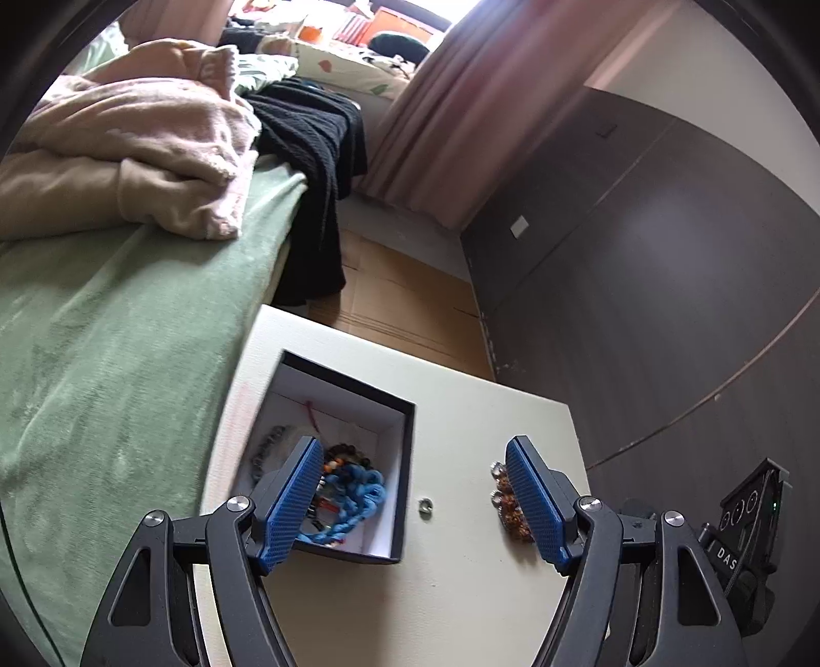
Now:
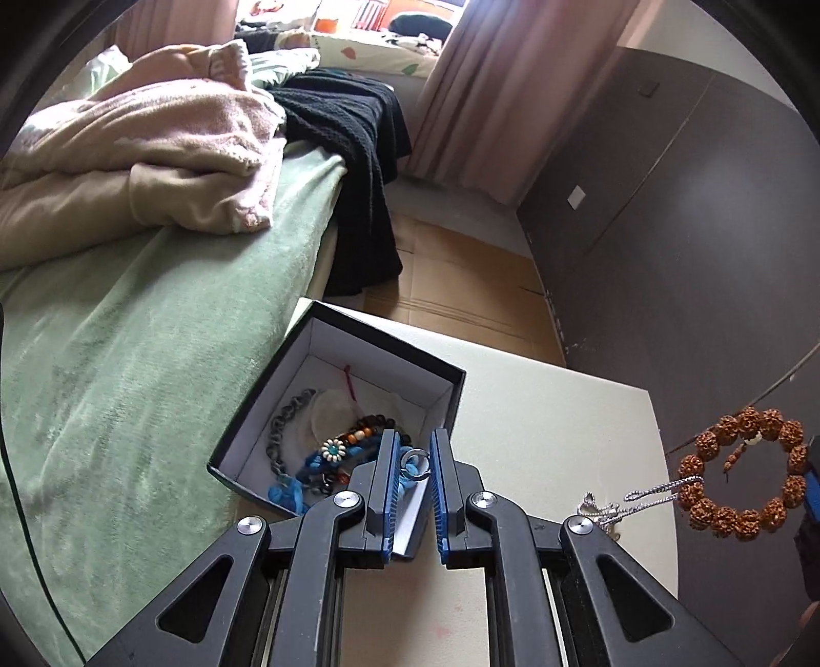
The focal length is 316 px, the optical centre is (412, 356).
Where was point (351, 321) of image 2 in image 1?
moved
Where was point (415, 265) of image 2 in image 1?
[358, 282]
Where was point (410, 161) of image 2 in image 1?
[364, 180]
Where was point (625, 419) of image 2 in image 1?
[544, 428]
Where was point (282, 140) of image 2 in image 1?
[255, 152]
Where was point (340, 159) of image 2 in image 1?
[303, 177]
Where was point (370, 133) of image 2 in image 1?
[332, 152]
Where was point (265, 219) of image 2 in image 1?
[235, 230]
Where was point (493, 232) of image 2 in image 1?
[435, 254]
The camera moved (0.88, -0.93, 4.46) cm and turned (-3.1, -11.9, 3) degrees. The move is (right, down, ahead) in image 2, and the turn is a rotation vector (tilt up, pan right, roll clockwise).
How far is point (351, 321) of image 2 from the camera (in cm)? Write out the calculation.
Same point in image 1: it moved, so can't triangulate
Estimated depth ≈ 18.1 cm
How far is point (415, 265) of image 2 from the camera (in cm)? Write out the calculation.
Same point in image 1: (358, 282)
Lens distortion: small
Without the rotation = (358, 282) rotated by (3.1, 11.9, -3) degrees = (420, 266)
Parallax in x = 420 − 415 = 5 px, too small to triangulate
Estimated depth ≈ 101.3 cm
